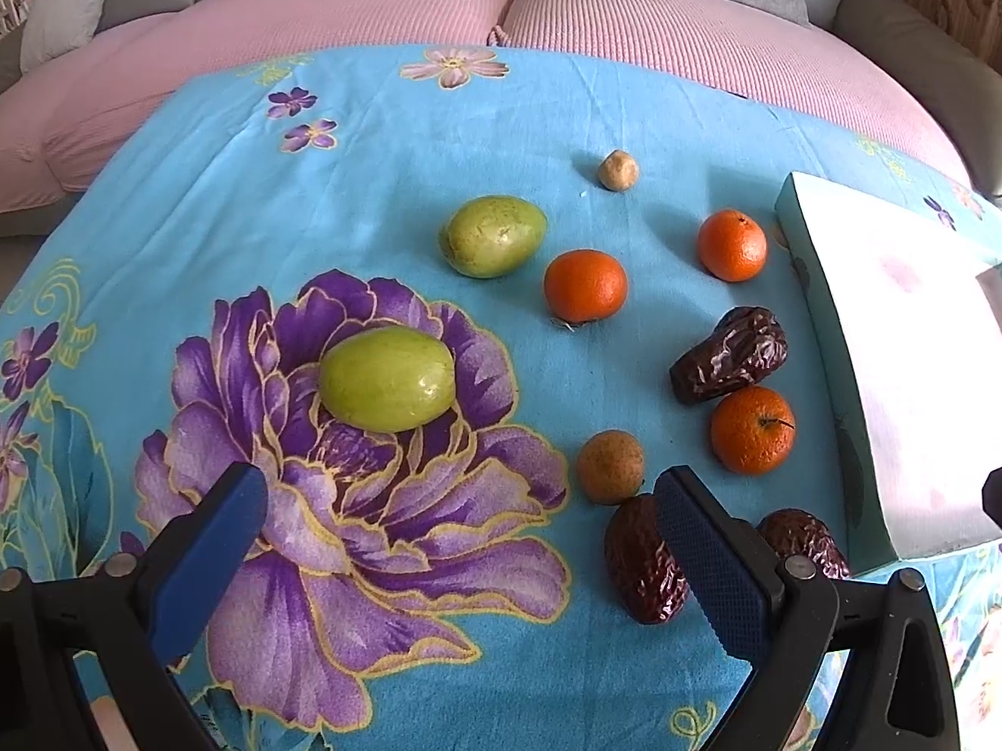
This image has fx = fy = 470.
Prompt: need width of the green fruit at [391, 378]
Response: 0.049 m

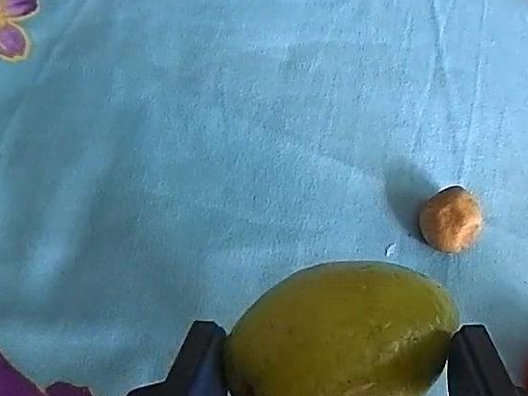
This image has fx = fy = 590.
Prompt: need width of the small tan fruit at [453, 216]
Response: 0.025 m

